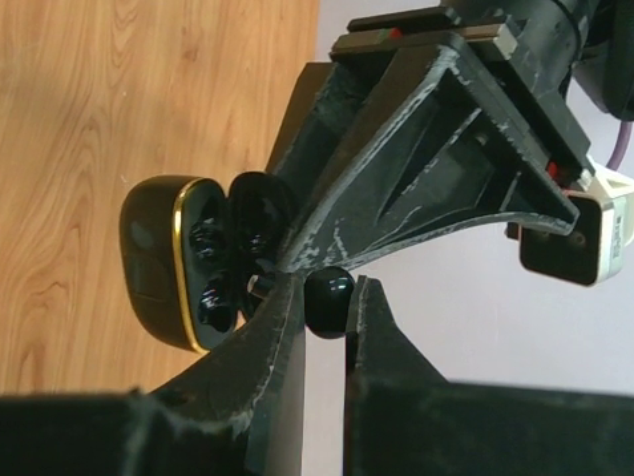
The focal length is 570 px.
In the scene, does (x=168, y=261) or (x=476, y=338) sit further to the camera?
(x=476, y=338)

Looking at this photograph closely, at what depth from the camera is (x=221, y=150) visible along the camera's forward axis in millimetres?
552

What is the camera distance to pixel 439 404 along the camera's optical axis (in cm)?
3.3

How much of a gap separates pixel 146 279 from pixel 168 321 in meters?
0.013

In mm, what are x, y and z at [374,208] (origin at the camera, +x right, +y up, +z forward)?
(18, 9, 177)

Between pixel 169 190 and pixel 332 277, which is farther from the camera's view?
pixel 169 190

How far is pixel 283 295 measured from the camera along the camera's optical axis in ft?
0.418

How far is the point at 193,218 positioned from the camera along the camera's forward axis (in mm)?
161

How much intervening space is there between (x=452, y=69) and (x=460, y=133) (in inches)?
0.89

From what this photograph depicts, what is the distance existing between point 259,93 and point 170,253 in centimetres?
49.1

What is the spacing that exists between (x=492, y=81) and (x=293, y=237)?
0.255ft

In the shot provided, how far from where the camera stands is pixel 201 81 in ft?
1.719

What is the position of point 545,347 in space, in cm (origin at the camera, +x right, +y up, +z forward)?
(22.9, -10.9, 56.2)

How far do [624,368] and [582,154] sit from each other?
40.7 centimetres

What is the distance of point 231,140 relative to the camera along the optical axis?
56.9cm

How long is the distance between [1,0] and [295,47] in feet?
1.333

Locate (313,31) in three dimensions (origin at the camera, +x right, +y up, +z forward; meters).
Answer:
(-0.004, 0.276, 0.754)

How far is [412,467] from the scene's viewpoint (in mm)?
31

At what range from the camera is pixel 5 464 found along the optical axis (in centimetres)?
3.3

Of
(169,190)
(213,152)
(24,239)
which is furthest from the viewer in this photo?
(213,152)

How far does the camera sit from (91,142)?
405mm

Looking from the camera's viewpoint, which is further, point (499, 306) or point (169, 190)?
point (499, 306)

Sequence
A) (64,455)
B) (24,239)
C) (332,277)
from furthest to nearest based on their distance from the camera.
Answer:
(24,239), (332,277), (64,455)
